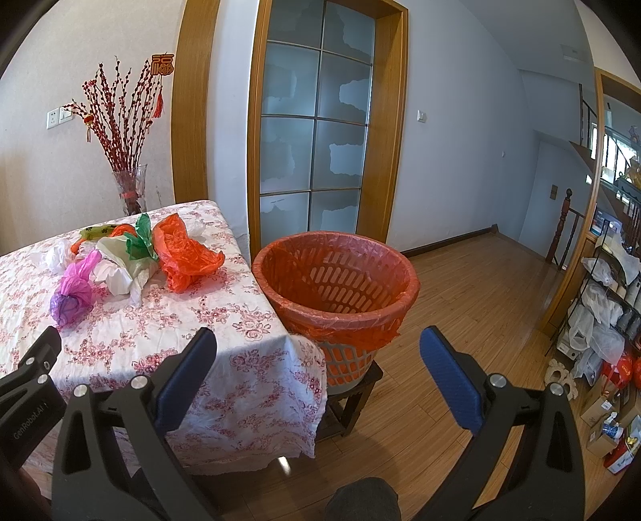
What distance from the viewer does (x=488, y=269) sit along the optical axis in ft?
6.80

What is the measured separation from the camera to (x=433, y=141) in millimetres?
1666

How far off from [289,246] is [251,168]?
30.22 inches

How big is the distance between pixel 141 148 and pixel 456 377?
3.101 ft

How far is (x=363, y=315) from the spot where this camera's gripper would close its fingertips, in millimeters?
193

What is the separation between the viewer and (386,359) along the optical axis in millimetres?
1123

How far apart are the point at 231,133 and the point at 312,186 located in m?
0.78

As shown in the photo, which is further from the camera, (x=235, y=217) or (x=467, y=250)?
(x=467, y=250)

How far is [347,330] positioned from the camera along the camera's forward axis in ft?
1.00

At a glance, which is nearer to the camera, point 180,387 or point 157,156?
point 180,387

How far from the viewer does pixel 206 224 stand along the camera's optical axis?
535mm

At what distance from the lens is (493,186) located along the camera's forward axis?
2572 millimetres

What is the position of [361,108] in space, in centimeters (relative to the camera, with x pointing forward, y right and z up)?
(154.9, 31.4, 113.3)

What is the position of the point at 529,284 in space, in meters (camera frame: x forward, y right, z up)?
(1.859, 2.182, -0.237)

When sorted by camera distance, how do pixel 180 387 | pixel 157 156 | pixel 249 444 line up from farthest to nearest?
pixel 157 156, pixel 249 444, pixel 180 387

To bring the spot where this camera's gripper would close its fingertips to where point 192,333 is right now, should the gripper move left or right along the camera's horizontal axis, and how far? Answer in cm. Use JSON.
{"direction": "left", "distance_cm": 14.3}

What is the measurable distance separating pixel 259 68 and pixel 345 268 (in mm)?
1013

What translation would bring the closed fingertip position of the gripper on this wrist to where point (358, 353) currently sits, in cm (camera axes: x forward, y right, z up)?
(24.3, 6.2, -11.0)

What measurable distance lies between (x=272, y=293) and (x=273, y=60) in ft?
4.85

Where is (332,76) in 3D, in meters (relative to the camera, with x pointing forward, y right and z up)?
(1.318, 0.090, 1.248)

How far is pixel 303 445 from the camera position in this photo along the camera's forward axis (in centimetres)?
39.8

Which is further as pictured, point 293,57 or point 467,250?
point 467,250

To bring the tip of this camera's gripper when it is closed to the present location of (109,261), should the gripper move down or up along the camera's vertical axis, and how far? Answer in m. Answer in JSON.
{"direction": "up", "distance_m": 0.037}

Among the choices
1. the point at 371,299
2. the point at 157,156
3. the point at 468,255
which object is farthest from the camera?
the point at 468,255

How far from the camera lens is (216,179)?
1.05m

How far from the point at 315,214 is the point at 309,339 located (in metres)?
1.55

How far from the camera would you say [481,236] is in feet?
9.55
